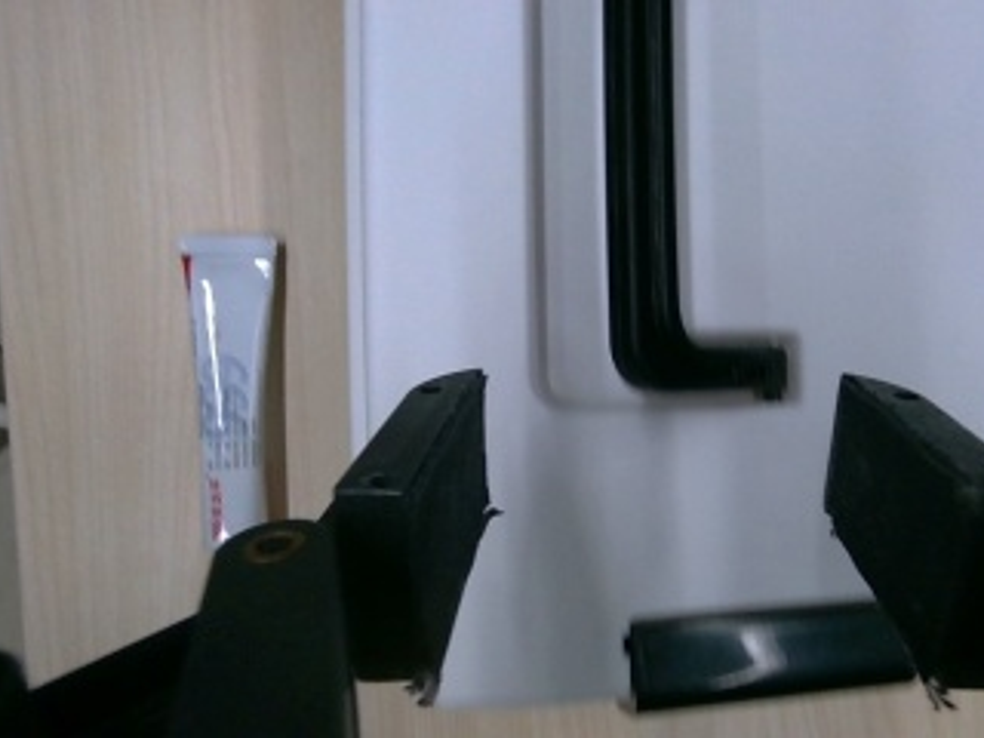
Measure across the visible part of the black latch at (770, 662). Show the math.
True size ≈ 1.9 cm
Edge pixels: (764, 611), (774, 697)
Apparent size = sqrt((774 - 764)^2 + (697 - 611)^2) = 87 px
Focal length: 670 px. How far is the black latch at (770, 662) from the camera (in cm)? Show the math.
Depth = focal length * true size / apparent size = 670 * 1.9 / 87 = 14.6 cm
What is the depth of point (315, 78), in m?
0.267
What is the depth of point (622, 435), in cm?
14.0
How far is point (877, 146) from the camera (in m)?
0.147
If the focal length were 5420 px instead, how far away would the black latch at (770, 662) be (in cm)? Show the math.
Depth = focal length * true size / apparent size = 5420 * 1.9 / 87 = 118.4 cm
